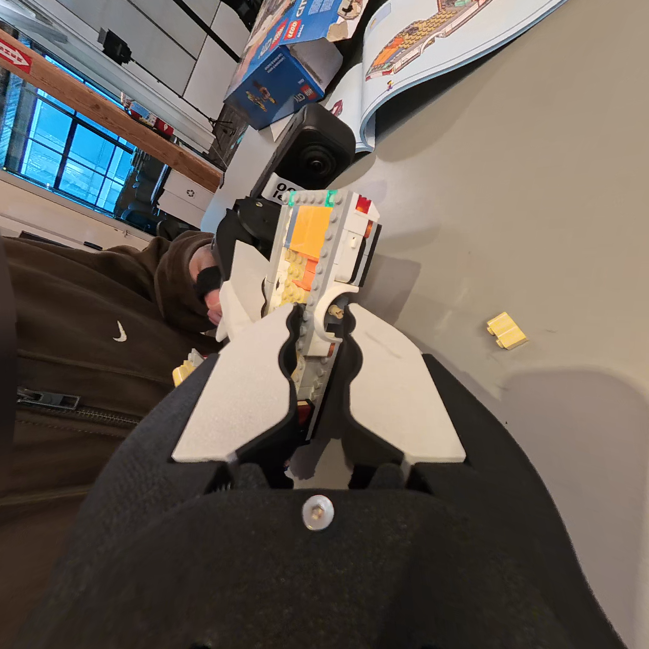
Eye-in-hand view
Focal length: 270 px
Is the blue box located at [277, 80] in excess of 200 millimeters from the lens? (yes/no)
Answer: Yes.
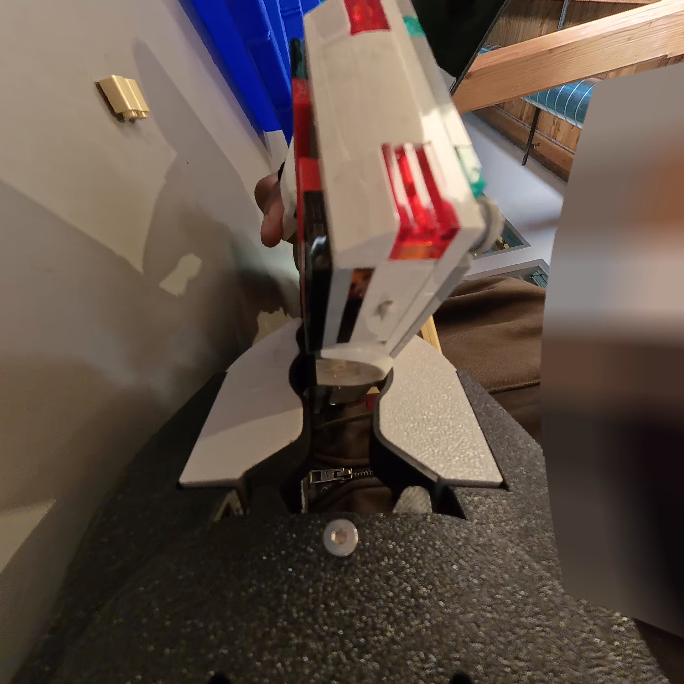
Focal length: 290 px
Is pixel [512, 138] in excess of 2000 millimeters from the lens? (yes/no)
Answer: Yes.
